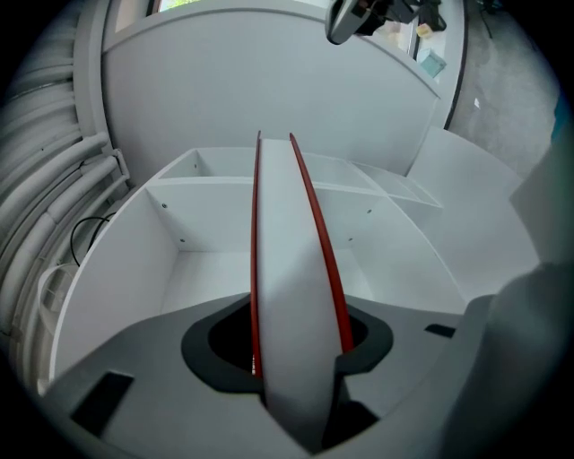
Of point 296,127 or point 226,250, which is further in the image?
point 296,127

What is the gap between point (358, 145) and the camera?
79.1cm

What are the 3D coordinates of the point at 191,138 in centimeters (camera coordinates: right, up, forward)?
(-56.7, 53.4, 62.2)

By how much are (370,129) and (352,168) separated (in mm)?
578

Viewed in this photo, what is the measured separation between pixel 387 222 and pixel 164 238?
621 millimetres

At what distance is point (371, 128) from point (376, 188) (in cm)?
70.2

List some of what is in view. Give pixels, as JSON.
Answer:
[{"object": "book", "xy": [292, 295]}]

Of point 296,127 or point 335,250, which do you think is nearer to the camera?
point 335,250

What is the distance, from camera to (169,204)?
257 mm

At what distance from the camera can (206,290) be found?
30.9cm

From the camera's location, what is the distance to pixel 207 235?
34.5 centimetres

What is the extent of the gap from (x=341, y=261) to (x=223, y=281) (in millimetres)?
384

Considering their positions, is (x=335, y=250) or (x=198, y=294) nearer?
(x=198, y=294)

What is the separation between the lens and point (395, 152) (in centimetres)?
83.5

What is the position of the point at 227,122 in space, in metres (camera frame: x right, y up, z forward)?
(-0.331, 0.591, 0.609)

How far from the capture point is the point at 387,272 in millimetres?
335

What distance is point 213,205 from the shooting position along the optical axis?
0.284m

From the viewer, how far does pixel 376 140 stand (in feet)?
2.507
